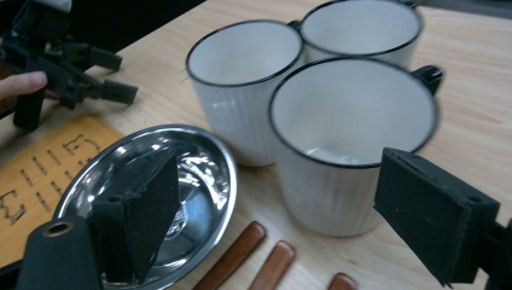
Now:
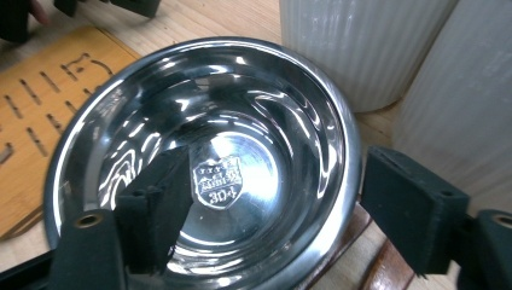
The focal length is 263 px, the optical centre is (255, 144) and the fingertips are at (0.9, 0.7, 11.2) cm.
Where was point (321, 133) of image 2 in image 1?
[223, 179]
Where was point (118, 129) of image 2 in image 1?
[98, 192]
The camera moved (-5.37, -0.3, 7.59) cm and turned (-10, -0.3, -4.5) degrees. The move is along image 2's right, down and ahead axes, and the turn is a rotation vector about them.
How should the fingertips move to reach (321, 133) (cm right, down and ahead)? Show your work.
Same point in image 1: (223, 179)
Lens distortion: small
Without the rotation = (223, 179) rotated by (10, 0.3, 4.5) degrees = (224, 130)
Disparity in x = 224 − 321 = -97 px
Pixels from centre = 224 − 255 = -31 px
Depth = (focal length × move right − pixels from centre × move ahead) / disparity = (263 × (-5.37) − (-31) × 7.59) / (-97) = (-1412.31 − (-235.29)) / (-97) = -1177.02 / (-97) = 12.1 cm
Right of the camera = (x − centre x) × depth / focal length = (321 − 255) × 12.1 / 263 = 3.0 cm
Down from the camera = (y − centre y) × depth / focal length = (133 − 144) × 12.1 / 263 = -0.5 cm
Offset = (right, down, depth) − fingertips = (3.0, -0.5, 12.1) − (0.9, 0.7, 11.2) = (2.1, -1.2, 0.9) cm
Between the fingers? maybe
